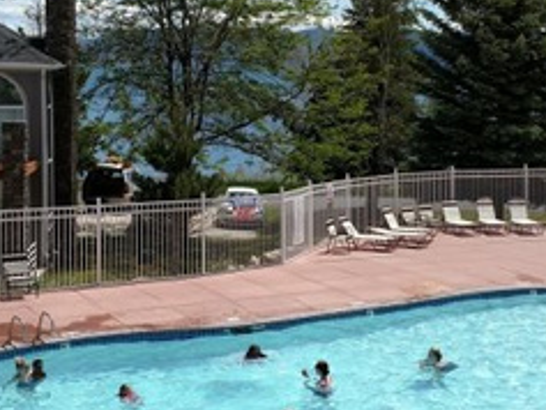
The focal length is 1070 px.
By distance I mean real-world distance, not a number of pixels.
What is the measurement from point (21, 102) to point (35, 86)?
54 cm

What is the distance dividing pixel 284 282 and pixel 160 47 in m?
13.6

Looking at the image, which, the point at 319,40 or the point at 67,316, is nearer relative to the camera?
the point at 67,316

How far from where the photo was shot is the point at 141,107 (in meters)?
34.4

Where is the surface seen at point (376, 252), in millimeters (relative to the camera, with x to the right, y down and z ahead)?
(2569, 1166, 26348)

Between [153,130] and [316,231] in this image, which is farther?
[153,130]

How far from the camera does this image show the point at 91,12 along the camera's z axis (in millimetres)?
33915

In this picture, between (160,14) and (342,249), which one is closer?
(342,249)

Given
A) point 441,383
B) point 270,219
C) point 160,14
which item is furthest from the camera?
point 160,14

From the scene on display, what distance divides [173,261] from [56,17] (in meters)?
8.56

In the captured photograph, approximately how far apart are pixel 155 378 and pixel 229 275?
19.4 feet

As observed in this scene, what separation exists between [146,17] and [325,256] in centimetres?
1191

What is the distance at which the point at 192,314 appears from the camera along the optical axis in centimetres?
1997

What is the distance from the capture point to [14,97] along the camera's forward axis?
2741 cm

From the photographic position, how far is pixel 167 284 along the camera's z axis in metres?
22.7

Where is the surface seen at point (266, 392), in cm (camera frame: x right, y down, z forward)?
(-10, 299, 1718)

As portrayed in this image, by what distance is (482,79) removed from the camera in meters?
36.8

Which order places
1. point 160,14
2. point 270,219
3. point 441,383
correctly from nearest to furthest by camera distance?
point 441,383 < point 270,219 < point 160,14

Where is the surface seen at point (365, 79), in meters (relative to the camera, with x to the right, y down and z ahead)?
(3.21, -4.37, 37.02)

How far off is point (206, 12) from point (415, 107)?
15367mm

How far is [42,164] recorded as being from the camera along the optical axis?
93.9ft

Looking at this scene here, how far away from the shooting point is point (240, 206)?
2640cm

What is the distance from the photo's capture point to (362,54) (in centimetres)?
4272
